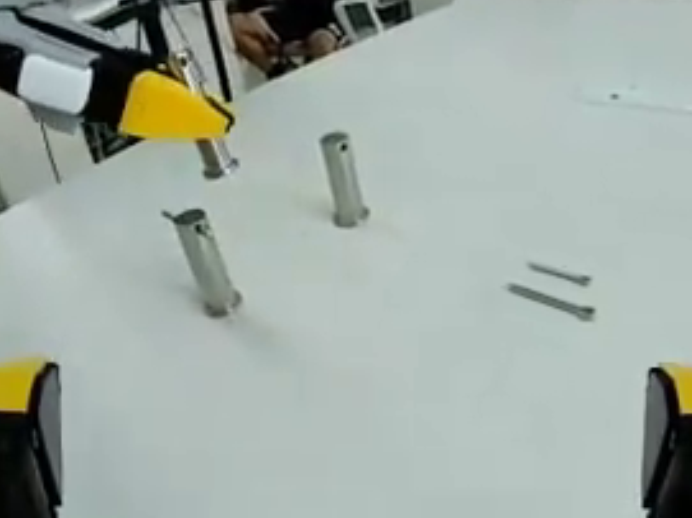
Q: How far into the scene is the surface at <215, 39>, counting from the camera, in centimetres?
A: Depth: 188.5 centimetres.
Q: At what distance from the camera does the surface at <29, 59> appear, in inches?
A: It's roughly 7.4 inches from the lens.
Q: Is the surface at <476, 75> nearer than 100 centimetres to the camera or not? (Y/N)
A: Y
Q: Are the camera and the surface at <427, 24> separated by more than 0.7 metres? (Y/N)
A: Y
